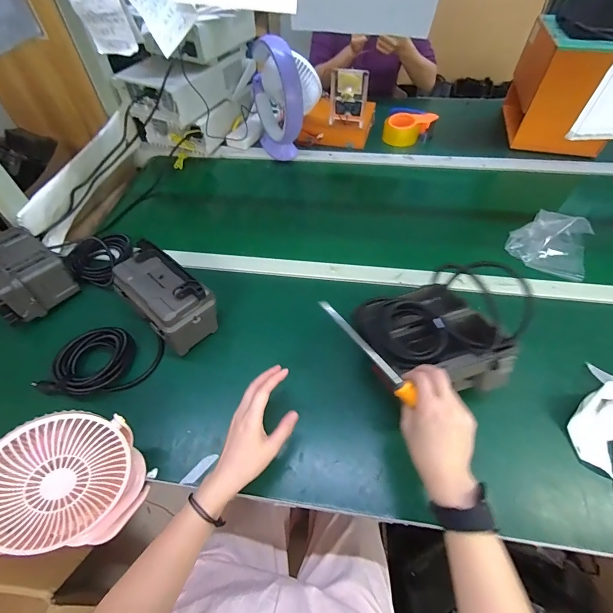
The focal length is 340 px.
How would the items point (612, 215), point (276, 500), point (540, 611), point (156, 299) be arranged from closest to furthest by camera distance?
point (276, 500), point (156, 299), point (540, 611), point (612, 215)

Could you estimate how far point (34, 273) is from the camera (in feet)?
1.902

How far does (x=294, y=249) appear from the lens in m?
1.071

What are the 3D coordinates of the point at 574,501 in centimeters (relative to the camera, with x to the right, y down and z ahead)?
(35.7, 26.0, 47.4)

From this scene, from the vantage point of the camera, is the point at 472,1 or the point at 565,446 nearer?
the point at 565,446

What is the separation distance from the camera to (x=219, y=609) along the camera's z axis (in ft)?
1.573

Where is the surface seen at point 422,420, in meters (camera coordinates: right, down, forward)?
(0.135, 0.134, 0.409)

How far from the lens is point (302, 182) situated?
41.36 inches

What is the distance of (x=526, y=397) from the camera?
1.833ft

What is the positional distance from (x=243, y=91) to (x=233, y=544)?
1122 mm

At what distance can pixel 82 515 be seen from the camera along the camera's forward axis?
40.4 centimetres

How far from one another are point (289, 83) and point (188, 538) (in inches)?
34.71

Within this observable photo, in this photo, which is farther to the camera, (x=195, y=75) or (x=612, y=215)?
(x=612, y=215)

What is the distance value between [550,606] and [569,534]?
32.0cm

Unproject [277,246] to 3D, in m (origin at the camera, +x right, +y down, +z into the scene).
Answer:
(-0.092, -0.191, 1.043)

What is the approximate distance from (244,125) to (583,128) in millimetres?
819

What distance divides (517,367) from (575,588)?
476 mm

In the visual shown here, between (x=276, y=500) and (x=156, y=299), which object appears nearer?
(x=276, y=500)

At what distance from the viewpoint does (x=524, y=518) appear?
19.60 inches

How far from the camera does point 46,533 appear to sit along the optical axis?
0.379 m

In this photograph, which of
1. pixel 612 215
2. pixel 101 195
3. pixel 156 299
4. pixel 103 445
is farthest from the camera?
pixel 612 215

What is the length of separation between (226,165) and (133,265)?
568 mm

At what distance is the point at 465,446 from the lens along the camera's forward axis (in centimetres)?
40.0
